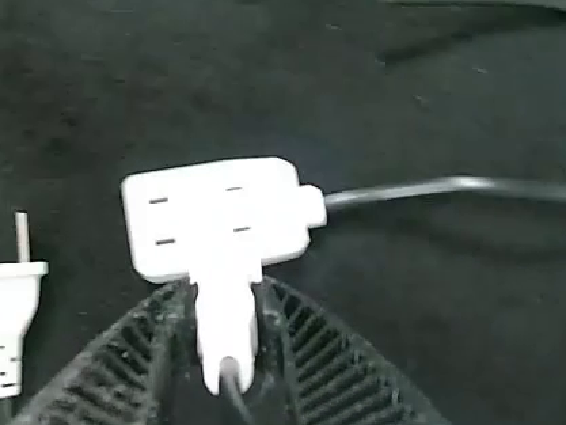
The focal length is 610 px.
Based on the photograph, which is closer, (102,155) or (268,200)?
(268,200)

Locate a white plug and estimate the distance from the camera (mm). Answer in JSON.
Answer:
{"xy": [225, 337], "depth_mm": 123}

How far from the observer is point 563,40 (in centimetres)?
21.6

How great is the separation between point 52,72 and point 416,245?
0.428 ft

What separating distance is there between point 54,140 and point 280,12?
86 millimetres

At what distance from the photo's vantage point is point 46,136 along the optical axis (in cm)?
19.7

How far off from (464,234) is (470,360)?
3.9cm

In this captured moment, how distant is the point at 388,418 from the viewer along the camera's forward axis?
0.09m

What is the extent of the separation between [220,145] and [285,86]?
0.099ft

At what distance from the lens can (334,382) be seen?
0.328ft

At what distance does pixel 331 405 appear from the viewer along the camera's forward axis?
0.10 m

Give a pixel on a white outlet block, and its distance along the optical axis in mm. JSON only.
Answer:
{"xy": [216, 219], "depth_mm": 155}

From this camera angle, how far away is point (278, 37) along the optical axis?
210mm

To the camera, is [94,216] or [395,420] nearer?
[395,420]

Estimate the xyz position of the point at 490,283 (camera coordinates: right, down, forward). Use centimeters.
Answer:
(6.5, 2.2, 19.5)

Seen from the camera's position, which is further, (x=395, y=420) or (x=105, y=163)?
(x=105, y=163)

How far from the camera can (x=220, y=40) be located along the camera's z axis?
0.682 ft

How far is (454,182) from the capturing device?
200mm

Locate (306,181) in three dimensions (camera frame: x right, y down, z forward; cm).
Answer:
(0.7, -1.0, 19.9)
